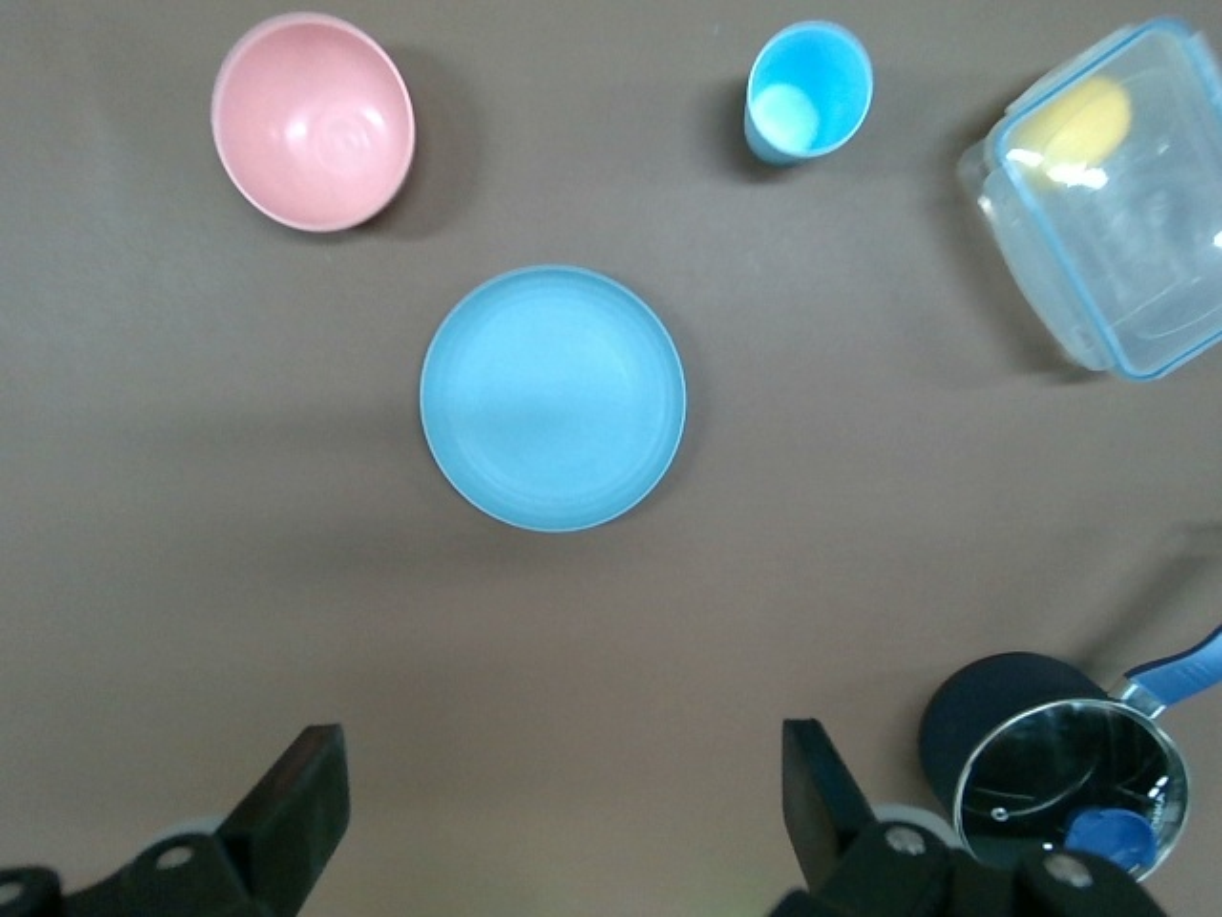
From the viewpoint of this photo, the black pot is 57.7 cm away.
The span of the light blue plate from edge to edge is 20.5 cm.
